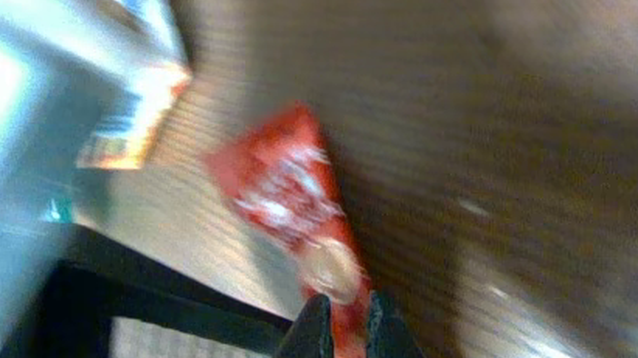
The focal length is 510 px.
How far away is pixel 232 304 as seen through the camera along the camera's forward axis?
13.2 cm

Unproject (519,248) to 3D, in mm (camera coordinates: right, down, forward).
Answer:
(41, 14, 102)

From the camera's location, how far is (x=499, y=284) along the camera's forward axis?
0.106 m

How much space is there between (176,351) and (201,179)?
3.29 inches

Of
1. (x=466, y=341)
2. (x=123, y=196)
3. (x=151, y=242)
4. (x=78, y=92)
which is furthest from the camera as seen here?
(x=123, y=196)

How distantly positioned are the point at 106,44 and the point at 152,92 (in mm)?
146

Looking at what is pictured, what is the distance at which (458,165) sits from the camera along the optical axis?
0.366 ft

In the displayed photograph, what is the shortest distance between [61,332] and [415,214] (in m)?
0.085

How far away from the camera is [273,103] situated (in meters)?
0.163

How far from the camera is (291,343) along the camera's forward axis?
0.243ft

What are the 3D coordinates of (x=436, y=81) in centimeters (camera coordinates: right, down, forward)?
(2.7, -2.3, 11.4)

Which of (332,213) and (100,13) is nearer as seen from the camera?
(100,13)

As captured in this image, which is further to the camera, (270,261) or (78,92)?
(270,261)

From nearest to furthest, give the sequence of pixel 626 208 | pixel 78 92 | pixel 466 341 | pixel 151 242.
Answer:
1. pixel 78 92
2. pixel 626 208
3. pixel 466 341
4. pixel 151 242

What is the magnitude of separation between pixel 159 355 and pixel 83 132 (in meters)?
0.214

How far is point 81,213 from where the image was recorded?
334mm

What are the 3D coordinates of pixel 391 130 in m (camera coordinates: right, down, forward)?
(0.018, -0.012, 0.126)

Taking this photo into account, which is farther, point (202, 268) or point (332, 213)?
point (202, 268)

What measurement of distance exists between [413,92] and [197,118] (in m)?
0.111

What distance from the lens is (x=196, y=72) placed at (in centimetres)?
20.2

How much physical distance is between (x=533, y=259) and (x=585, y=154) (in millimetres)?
24

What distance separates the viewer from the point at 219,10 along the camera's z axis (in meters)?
0.186

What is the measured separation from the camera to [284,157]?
0.141 metres
